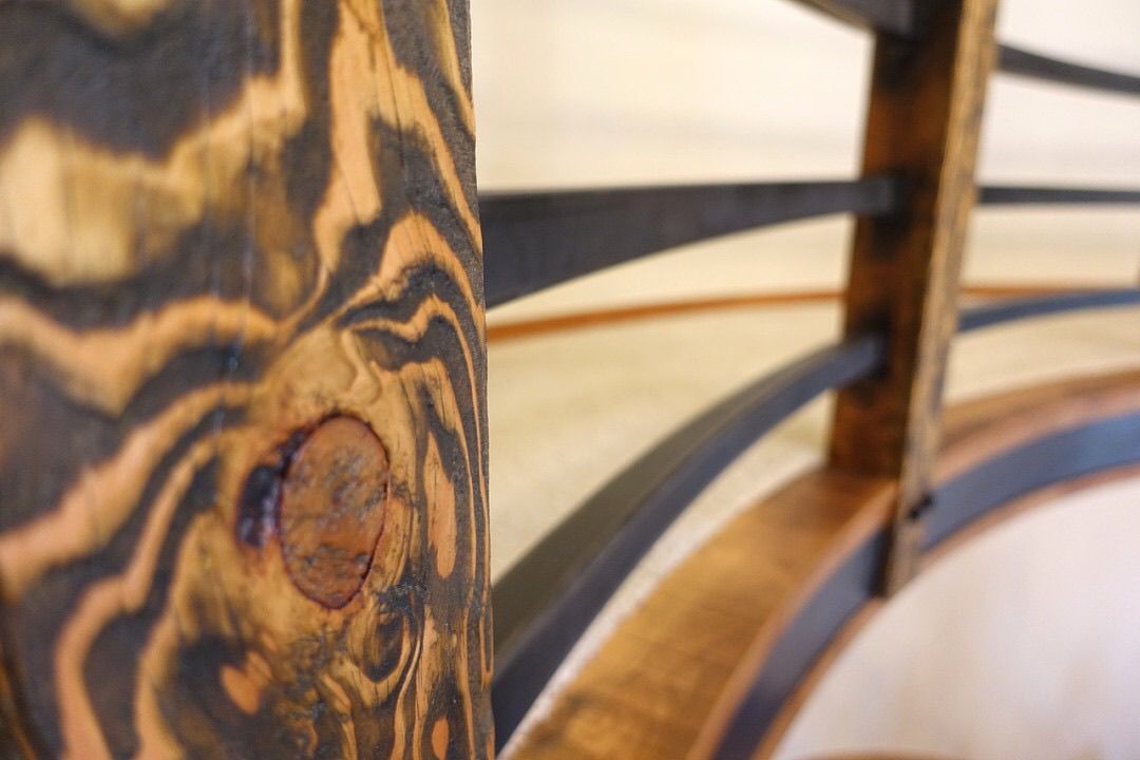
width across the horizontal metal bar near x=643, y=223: 1.3 inches.
